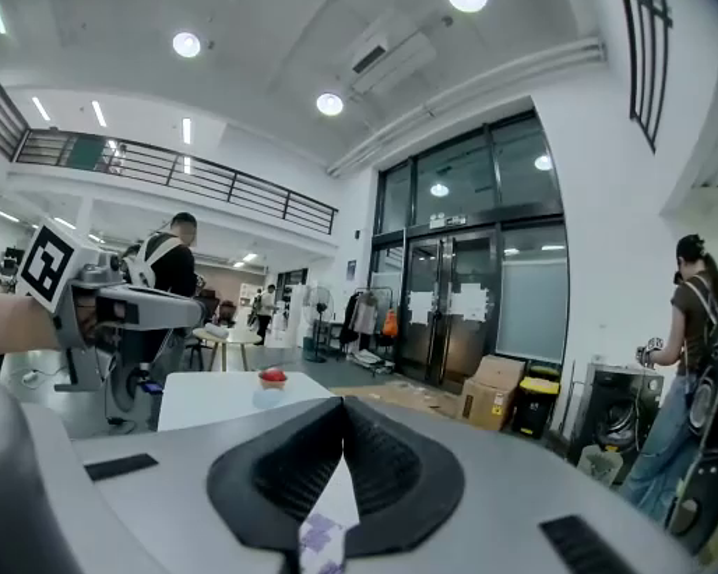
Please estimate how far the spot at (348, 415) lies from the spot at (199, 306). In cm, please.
20.4 centimetres.
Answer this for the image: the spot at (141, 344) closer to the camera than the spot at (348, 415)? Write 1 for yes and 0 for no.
0
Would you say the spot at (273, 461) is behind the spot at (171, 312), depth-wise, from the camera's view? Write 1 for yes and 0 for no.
0
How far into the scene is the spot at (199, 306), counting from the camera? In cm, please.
19.6 centimetres.
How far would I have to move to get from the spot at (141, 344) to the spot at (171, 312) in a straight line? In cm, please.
5.8 centimetres.
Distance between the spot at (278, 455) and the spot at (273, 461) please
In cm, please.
0.3 centimetres.
